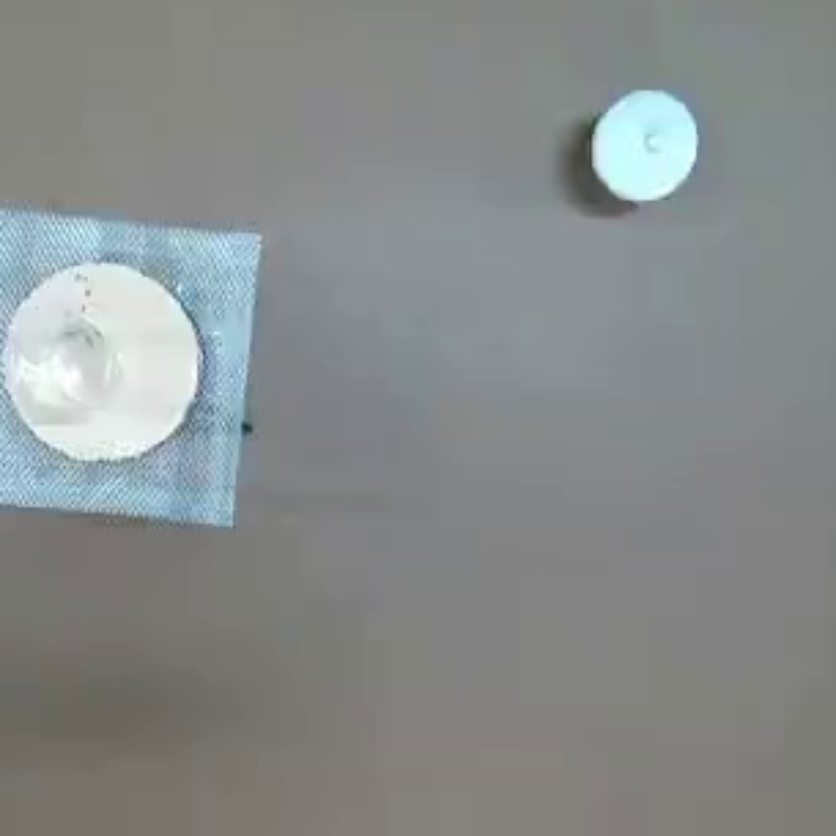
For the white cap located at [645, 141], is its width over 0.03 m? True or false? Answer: True.
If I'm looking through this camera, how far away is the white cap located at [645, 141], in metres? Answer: 0.519 m.
